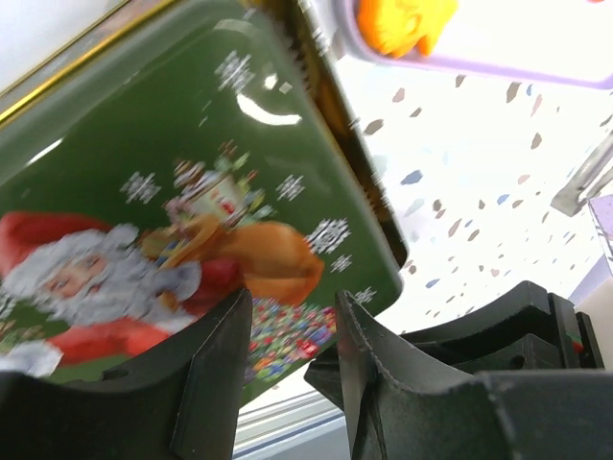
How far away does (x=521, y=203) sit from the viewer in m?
0.367

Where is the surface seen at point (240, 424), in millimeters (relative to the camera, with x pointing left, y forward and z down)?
(60, 335, 176)

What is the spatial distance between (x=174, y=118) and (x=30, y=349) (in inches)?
3.48

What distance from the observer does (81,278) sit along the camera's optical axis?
0.368ft

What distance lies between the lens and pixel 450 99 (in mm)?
238

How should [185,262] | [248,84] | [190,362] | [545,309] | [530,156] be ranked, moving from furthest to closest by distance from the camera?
[530,156] → [545,309] → [185,262] → [248,84] → [190,362]

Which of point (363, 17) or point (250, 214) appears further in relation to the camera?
point (363, 17)

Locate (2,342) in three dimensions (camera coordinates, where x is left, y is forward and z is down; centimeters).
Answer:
(9.2, 11.4, 3.4)

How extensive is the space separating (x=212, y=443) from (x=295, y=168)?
8.2cm

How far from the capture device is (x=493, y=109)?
0.265 meters

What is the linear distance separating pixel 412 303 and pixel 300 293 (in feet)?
0.796

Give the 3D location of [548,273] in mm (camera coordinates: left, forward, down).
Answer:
(-352, 533, 63)

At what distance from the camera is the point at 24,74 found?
13.0 centimetres

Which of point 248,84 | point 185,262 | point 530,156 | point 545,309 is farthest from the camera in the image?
point 530,156

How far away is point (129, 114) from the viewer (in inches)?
3.76

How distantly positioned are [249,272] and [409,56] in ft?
0.459

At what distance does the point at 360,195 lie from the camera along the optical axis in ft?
0.484

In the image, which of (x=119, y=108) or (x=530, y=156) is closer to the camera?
(x=119, y=108)

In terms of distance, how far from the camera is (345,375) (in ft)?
0.355

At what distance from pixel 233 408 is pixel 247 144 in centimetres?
7.9

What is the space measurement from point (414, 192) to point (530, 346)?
15.5 cm

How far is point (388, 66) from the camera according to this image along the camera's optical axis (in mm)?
202
